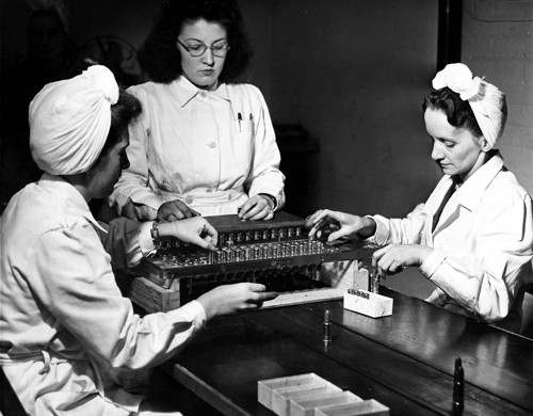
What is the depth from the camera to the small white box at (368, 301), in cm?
290.2
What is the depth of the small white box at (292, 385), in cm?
220.7
